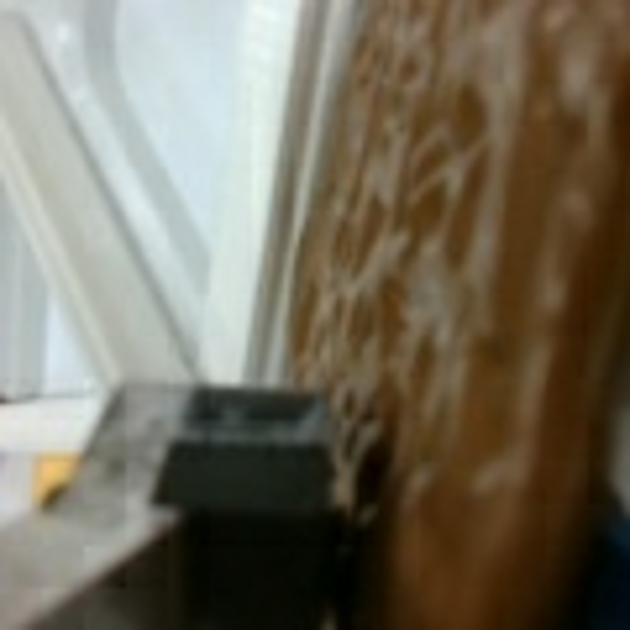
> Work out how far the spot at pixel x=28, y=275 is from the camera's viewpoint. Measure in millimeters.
160 millimeters, roughly.
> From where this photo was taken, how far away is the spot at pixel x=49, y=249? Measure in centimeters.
It's about 11 centimeters away.
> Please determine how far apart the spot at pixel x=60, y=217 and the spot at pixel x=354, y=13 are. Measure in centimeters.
Approximately 5 centimeters.
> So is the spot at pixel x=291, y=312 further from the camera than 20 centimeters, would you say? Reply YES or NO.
NO
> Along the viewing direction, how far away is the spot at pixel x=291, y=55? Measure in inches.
About 3 inches.
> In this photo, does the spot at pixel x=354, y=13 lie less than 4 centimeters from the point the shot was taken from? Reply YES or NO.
NO
